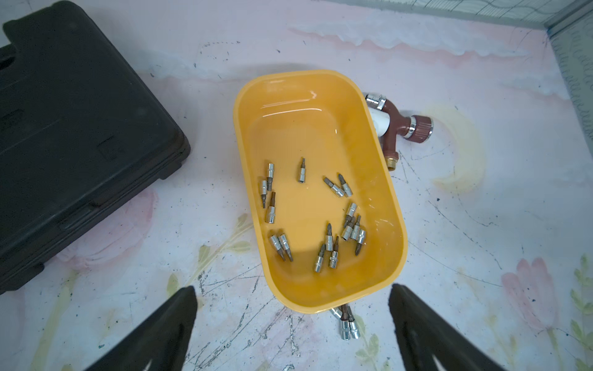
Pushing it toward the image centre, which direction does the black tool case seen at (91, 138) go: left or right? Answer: Right.
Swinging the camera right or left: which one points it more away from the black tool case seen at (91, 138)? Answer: Right.
